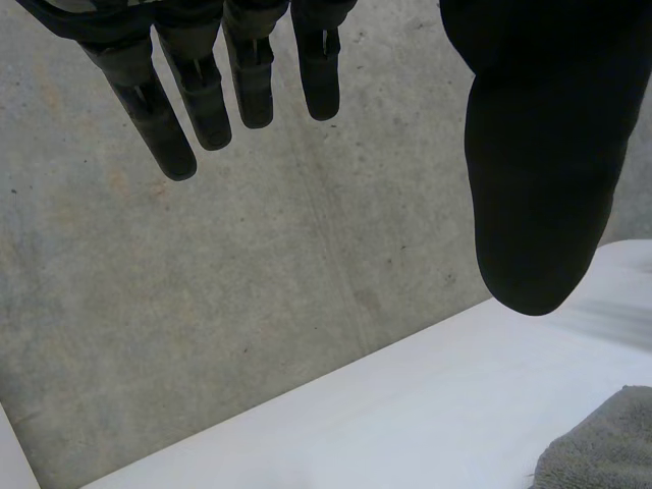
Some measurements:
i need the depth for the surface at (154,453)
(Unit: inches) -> ~26.0 inches.
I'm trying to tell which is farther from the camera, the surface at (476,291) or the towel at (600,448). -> The surface at (476,291).
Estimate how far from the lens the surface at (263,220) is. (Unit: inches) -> ~27.8 inches.
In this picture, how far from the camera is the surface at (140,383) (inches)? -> ~25.9 inches.
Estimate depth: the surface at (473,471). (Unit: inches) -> ~15.2 inches.
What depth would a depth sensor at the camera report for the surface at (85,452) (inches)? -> ~25.1 inches.
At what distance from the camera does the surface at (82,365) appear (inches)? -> ~24.9 inches.
